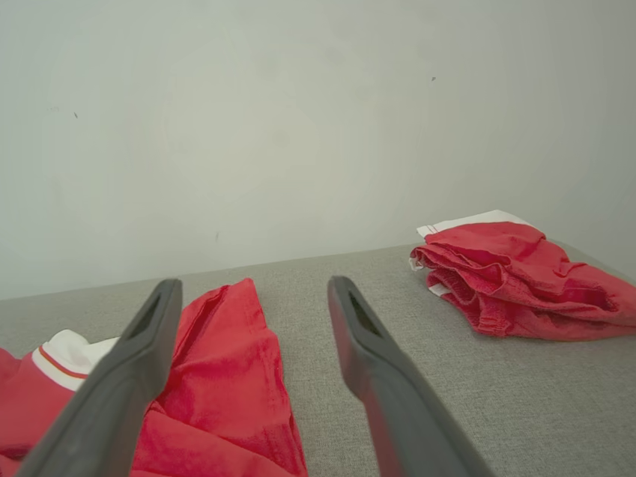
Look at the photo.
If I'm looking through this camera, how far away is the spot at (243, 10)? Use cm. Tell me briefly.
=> The distance between the lens and the spot at (243, 10) is 55.7cm.
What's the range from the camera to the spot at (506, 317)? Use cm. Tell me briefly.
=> The camera is separated from the spot at (506, 317) by 29.7cm.
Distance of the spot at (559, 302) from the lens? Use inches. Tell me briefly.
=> The distance between the lens and the spot at (559, 302) is 11.7in.
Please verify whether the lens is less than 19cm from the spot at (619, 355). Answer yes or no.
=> no
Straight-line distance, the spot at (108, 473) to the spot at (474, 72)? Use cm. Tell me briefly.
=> The distance of the spot at (108, 473) from the spot at (474, 72) is about 67.6cm.
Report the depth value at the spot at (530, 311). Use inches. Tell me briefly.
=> From where the picture was taken, the spot at (530, 311) is about 11.5in away.
